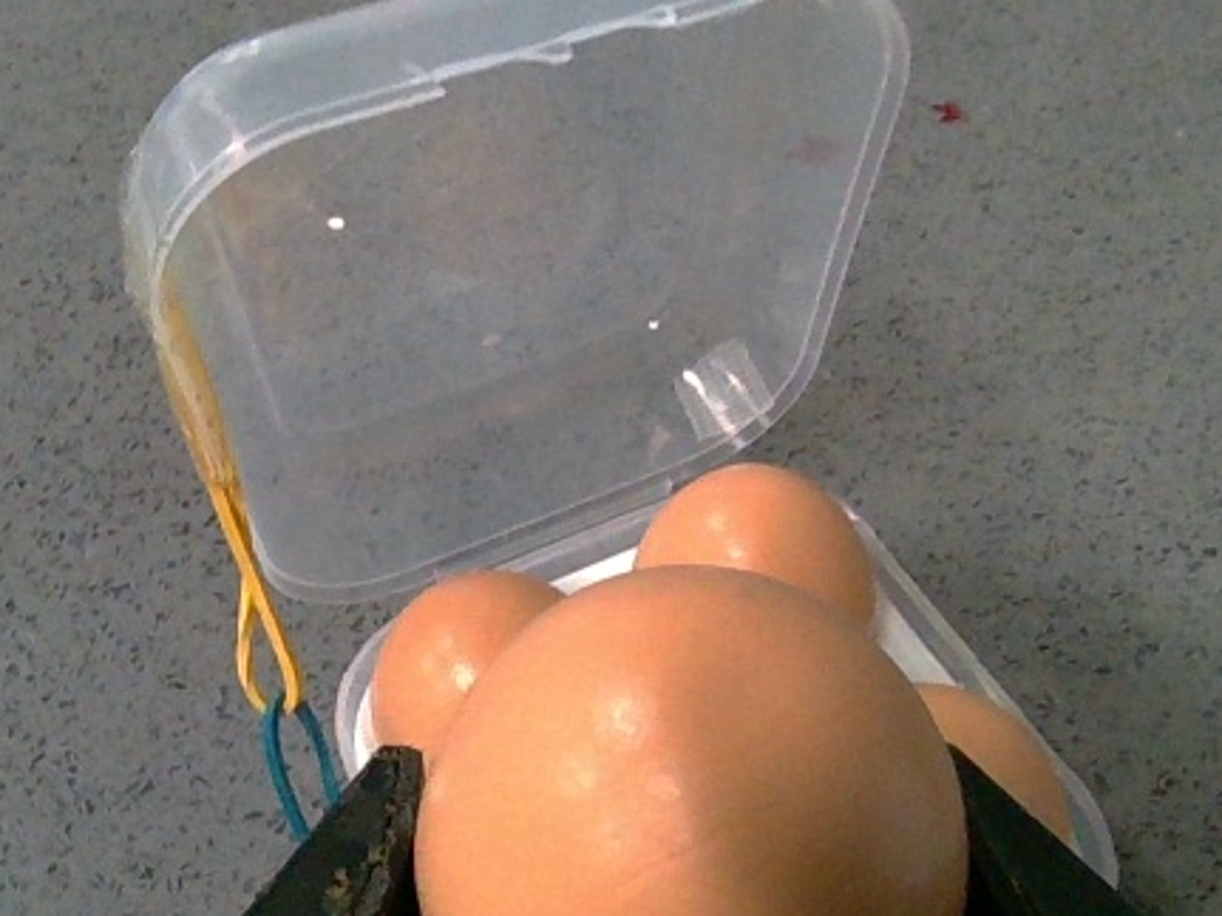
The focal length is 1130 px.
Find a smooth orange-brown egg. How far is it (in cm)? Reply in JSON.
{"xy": [690, 840], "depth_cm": 7.2}
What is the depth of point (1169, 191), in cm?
31.8
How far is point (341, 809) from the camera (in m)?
0.086
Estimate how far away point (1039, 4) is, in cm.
38.8
